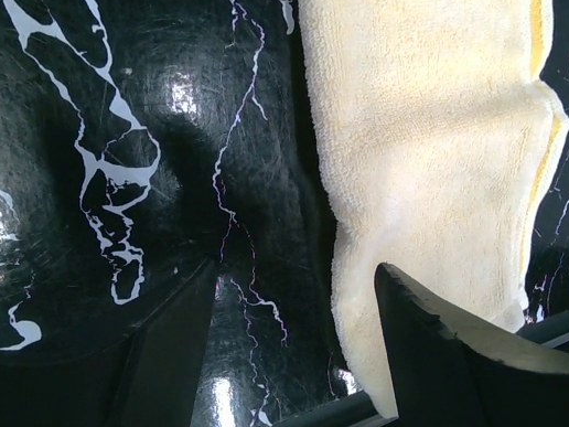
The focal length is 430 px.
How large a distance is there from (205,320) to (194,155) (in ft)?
0.19

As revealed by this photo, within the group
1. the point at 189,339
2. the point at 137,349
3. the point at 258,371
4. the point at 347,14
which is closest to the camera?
the point at 137,349

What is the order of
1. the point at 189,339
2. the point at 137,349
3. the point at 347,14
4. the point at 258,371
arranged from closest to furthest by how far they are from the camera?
the point at 137,349, the point at 189,339, the point at 347,14, the point at 258,371

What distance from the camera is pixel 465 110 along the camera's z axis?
190mm

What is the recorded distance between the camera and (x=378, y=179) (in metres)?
0.17

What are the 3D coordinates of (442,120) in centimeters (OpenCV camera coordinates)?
(6.9, -4.0, 18.4)

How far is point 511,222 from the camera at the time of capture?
222 millimetres

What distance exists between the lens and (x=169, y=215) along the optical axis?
0.16 metres

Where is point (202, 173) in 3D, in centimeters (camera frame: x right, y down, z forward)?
(-3.0, -1.4, 15.8)

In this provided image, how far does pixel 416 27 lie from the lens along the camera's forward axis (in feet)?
0.56

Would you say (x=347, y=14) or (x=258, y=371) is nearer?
(x=347, y=14)

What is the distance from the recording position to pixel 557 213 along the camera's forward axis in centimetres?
25.0

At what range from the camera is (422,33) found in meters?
0.17

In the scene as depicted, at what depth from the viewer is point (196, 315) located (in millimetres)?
126

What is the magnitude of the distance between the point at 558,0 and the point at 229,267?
20.3 centimetres

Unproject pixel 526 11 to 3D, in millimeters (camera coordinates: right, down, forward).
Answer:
(110, -92, 191)

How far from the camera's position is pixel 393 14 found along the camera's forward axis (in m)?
0.17

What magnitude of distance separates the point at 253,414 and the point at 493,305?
14.3 cm

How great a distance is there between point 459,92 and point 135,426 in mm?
176

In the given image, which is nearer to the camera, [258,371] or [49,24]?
[49,24]

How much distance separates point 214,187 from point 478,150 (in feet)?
0.40

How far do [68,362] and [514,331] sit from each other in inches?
9.80
